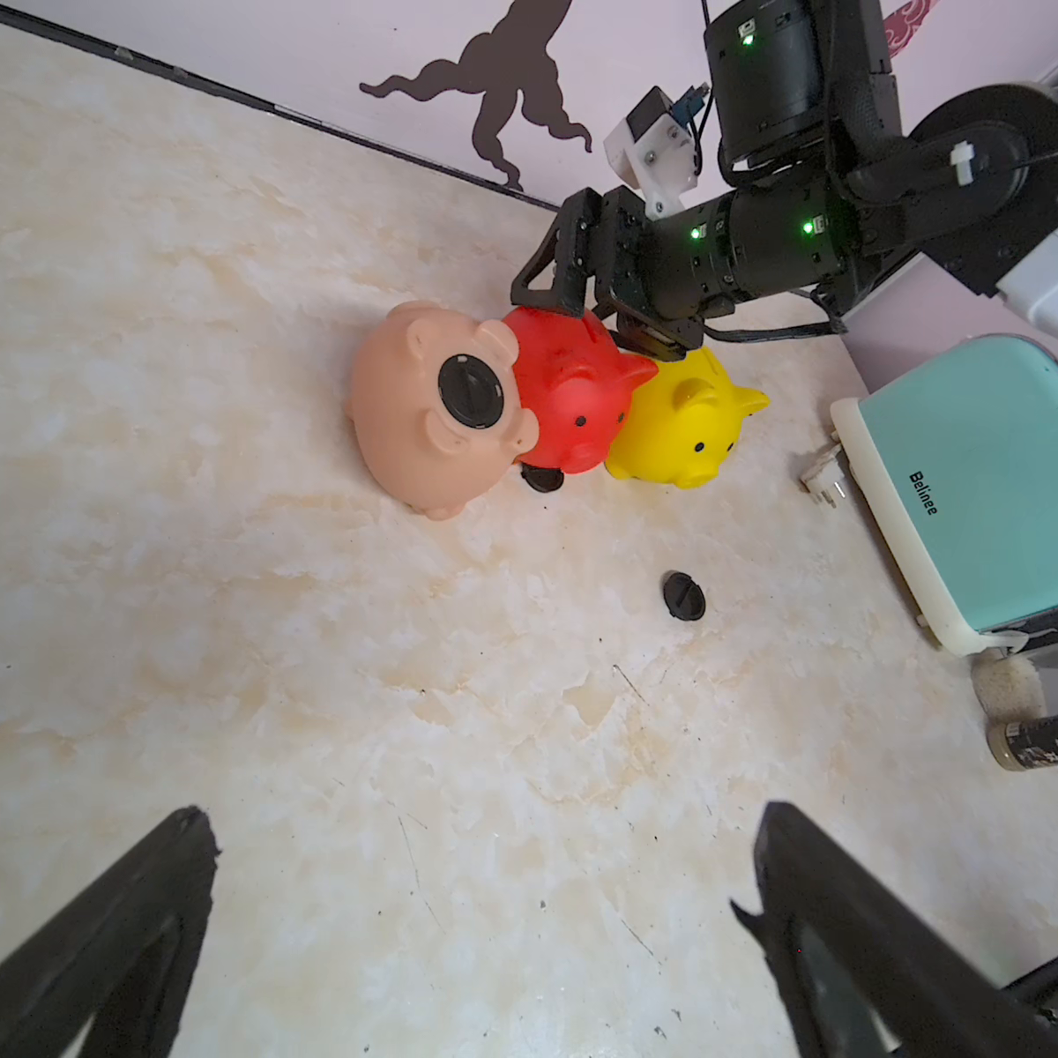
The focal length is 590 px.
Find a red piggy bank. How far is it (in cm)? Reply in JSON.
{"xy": [580, 376], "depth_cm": 36.0}
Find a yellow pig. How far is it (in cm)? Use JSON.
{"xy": [674, 443], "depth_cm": 44.2}
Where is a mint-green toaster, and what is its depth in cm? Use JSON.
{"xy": [1027, 516], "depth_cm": 53.1}
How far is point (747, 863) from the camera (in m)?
0.392
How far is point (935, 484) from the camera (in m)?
0.591
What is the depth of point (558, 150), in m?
0.647
